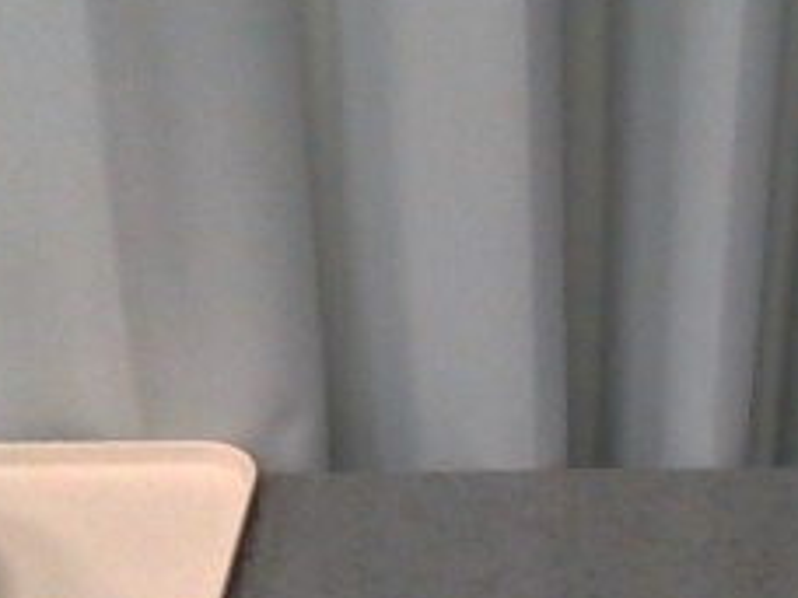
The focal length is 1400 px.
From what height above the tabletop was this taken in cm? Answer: ~35.0 centimetres
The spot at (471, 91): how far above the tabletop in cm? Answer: ~19.6 centimetres
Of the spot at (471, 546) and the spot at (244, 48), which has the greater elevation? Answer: the spot at (244, 48)
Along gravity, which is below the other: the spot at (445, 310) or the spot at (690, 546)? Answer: the spot at (690, 546)
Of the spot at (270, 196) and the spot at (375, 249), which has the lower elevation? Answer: the spot at (375, 249)
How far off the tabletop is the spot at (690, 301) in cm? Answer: ~8.8 centimetres
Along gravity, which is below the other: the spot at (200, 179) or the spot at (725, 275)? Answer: the spot at (725, 275)
